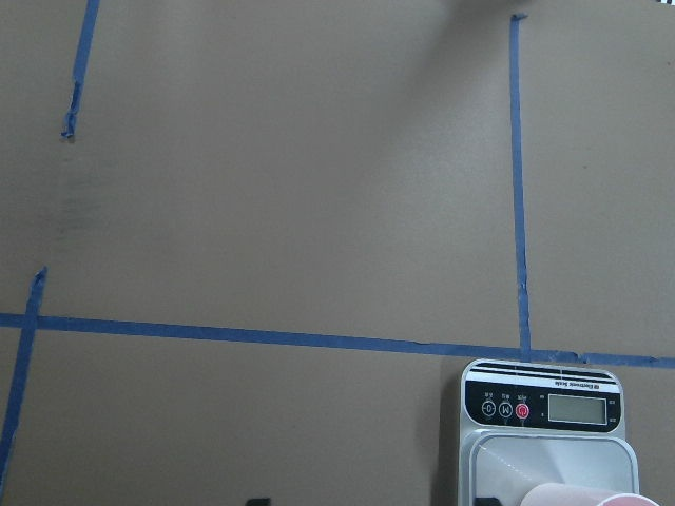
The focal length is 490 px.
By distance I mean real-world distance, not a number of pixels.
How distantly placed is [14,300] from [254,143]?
0.221m

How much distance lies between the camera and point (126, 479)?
0.351m

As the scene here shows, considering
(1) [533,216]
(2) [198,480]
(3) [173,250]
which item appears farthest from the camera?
(1) [533,216]

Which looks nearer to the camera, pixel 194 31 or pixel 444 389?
pixel 444 389

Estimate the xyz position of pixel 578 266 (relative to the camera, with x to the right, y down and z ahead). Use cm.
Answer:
(22.3, 1.0, 45.6)

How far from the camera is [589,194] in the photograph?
0.474m

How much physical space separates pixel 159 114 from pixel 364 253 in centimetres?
20.9

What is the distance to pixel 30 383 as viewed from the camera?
1.158 feet

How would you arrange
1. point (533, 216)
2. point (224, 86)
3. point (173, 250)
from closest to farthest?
point (173, 250) < point (224, 86) < point (533, 216)

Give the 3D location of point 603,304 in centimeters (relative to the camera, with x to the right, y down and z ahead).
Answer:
(24.5, 4.4, 45.2)

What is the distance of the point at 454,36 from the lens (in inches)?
19.05

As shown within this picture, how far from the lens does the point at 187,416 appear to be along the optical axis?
36.7cm

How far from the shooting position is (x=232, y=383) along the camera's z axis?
1.242ft

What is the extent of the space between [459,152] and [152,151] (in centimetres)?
27.2

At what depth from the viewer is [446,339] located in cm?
41.7

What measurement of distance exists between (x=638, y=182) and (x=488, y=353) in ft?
0.790

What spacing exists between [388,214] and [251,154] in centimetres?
12.9

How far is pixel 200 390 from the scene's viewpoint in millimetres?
373

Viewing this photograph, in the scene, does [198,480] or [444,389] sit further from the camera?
[444,389]

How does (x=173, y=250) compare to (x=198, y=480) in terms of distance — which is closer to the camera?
(x=198, y=480)

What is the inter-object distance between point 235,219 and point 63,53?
201 millimetres

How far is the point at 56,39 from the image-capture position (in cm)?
41.0

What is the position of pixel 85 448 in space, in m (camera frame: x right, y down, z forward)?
(-0.181, 0.138, 0.351)
